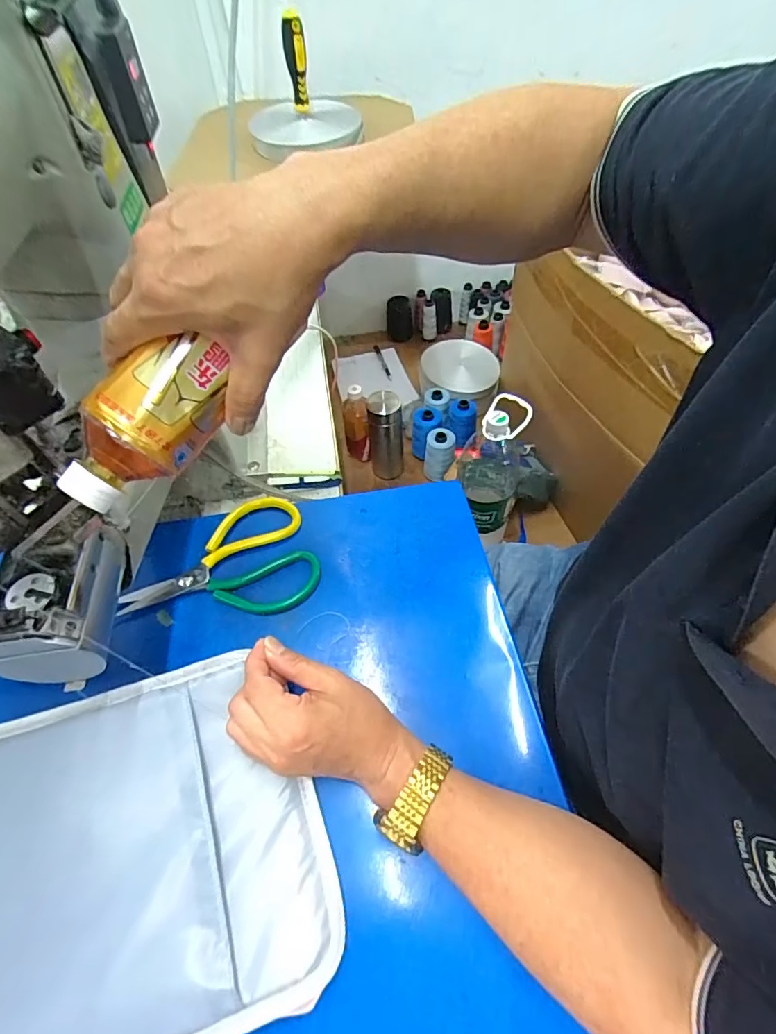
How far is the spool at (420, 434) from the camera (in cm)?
108.4
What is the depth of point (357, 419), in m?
1.03
